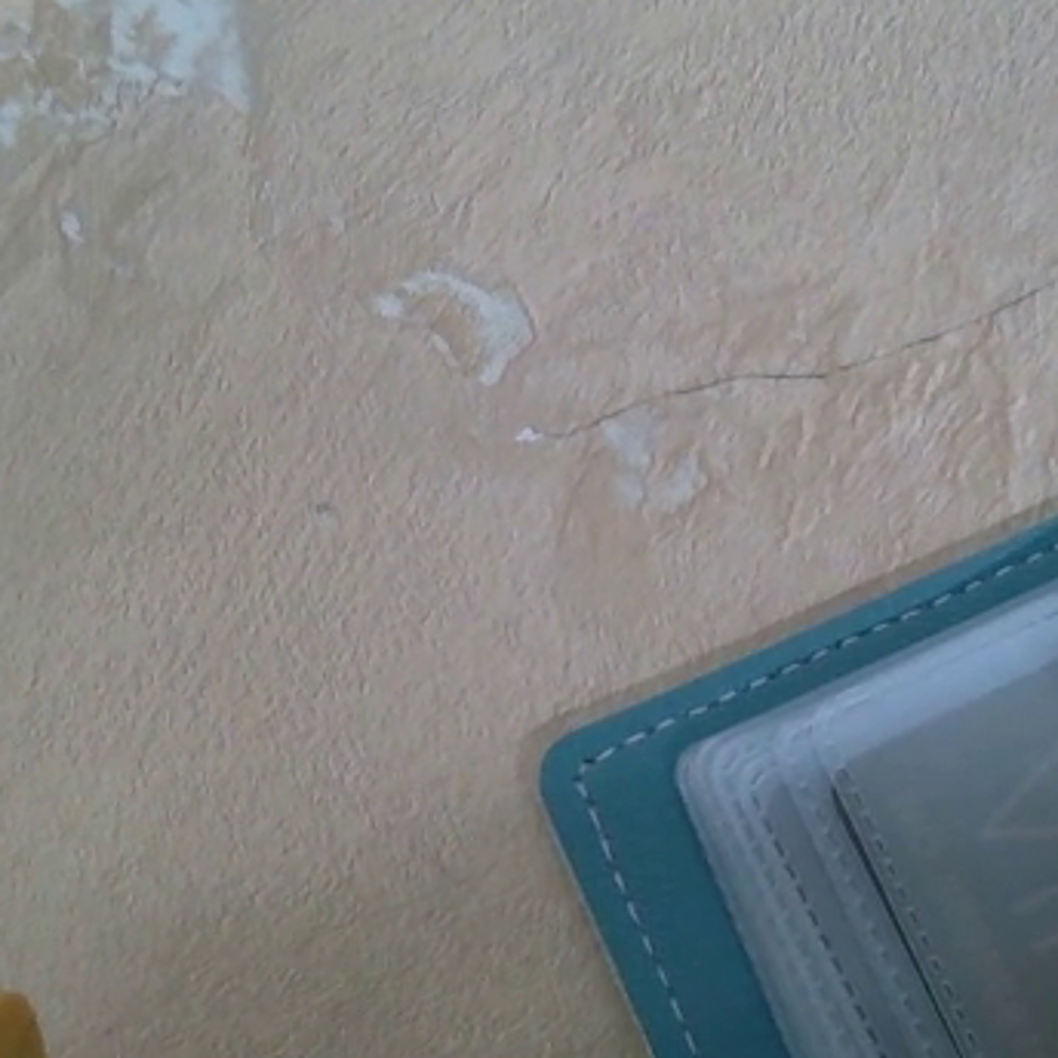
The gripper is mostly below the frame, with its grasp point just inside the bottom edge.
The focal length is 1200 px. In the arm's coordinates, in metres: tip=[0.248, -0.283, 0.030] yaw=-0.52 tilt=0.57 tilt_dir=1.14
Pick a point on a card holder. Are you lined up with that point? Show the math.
Card holder: pixel (890, 862)
Spot straight below the gripper: (585, 987)
Gap right in the image ≈ 0.027 m
Gap up in the image ≈ 0.012 m
Image right, in the arm's axes = (cos(yaw), sin(yaw)) = (cos(-0.52), sin(-0.52)) = (0.868, -0.497)
Image up, in the arm's axes = (-sin(yaw), cos(yaw)) = (0.497, 0.868)
Move = gap right × image right + gap up × image up = 0.027 × (0.868, -0.497) + 0.012 × (0.497, 0.868) = (0.029, -0.003) m
New position = tip + move = (0.248, -0.283) + (0.029, -0.003) = (0.277, -0.286) m
Length of the move = √(0.029² + (-0.003)²) = 0.029 m
Lined up (within 0.02 m)? 0.029 ≥ 0.02, so no
